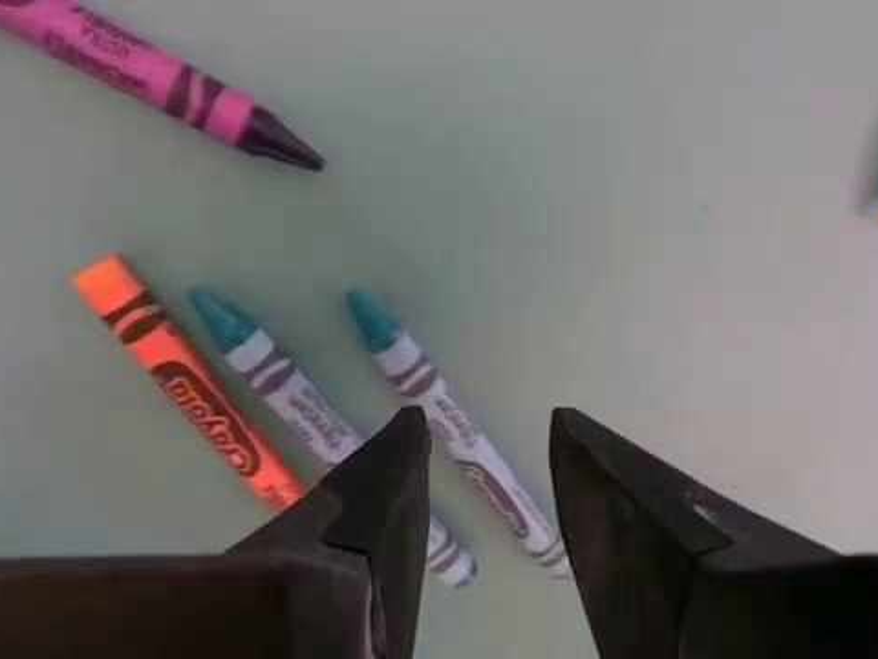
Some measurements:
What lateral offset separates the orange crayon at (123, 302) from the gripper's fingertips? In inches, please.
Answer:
2.4 in to the left
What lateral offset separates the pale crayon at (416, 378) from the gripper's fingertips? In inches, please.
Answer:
0.5 in to the left
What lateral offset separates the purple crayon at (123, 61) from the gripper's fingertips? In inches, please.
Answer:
2.1 in to the left
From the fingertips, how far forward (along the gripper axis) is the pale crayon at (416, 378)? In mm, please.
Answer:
6 mm
